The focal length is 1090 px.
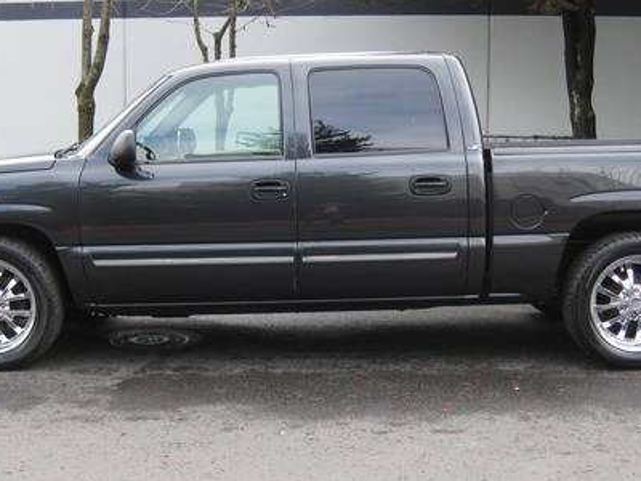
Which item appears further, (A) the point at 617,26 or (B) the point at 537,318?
(A) the point at 617,26

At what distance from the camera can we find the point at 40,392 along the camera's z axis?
6368mm

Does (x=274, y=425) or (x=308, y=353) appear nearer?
(x=274, y=425)

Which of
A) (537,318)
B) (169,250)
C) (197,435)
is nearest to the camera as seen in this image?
(197,435)

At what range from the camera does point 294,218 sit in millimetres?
6559

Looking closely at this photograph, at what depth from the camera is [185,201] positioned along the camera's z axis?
258 inches

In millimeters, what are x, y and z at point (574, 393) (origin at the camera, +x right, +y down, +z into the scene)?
(1452, 875, 6212)

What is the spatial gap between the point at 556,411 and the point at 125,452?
2.30m

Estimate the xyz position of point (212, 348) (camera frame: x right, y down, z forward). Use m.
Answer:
(-0.73, 0.74, 7.43)

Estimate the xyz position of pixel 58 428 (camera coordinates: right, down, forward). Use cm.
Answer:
(-135, 97, 565)

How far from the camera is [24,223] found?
21.7 feet

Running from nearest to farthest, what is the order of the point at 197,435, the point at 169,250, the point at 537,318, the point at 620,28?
the point at 197,435 → the point at 169,250 → the point at 537,318 → the point at 620,28

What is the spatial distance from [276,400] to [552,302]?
220 cm

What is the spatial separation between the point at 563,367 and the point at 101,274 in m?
2.91

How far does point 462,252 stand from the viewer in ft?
21.5

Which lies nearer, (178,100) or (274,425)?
(274,425)

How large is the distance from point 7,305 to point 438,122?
2884 millimetres

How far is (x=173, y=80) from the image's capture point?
6788 millimetres

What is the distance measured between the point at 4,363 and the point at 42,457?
1704 millimetres

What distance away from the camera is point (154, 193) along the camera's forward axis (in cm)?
656

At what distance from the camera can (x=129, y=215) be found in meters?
6.55

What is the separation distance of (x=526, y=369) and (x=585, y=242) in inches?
34.7

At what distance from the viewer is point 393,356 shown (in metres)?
7.18
